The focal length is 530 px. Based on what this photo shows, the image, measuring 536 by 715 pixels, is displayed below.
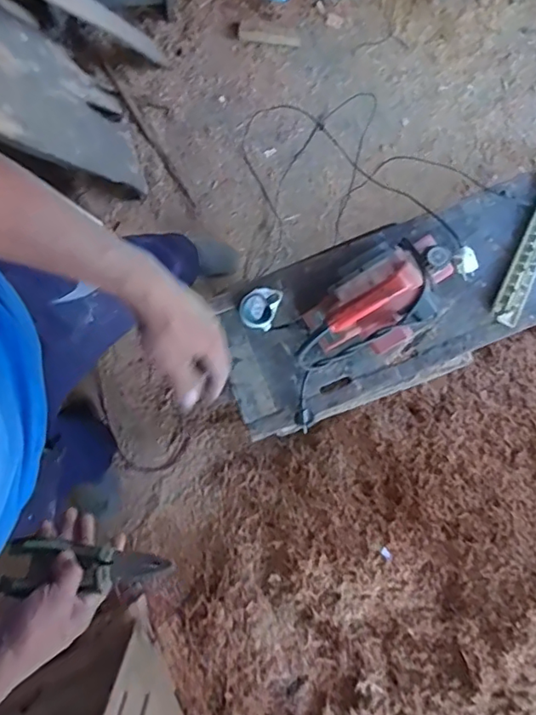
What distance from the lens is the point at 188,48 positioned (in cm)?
149.1

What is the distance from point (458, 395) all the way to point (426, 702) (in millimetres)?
601

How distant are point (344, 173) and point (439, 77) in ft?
1.432

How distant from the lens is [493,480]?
4.025ft

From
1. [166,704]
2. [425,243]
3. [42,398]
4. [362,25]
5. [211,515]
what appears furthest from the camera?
[362,25]

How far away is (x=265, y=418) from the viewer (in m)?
0.974

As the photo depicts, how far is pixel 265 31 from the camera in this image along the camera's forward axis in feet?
4.849

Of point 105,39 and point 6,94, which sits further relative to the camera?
point 105,39

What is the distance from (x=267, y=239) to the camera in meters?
1.461

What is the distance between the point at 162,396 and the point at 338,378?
23.53 inches

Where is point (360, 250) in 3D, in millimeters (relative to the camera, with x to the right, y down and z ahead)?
(161, -196, 945)

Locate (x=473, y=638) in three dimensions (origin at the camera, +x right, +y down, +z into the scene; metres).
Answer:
(0.372, 0.500, 1.152)

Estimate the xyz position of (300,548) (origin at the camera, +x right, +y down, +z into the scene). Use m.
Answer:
(0.062, 0.397, 1.281)

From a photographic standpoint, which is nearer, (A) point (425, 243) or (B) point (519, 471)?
(A) point (425, 243)

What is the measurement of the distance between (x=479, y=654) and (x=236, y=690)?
49.7cm

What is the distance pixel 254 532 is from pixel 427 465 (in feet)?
1.385

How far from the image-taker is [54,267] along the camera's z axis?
1.344 feet

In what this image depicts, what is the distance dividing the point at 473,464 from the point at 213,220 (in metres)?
0.892

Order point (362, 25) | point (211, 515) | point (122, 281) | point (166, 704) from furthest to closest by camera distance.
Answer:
1. point (362, 25)
2. point (211, 515)
3. point (166, 704)
4. point (122, 281)

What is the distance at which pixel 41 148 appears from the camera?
987mm

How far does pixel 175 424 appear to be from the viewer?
1422 millimetres

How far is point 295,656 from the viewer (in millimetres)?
1290

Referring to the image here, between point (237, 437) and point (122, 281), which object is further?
point (237, 437)
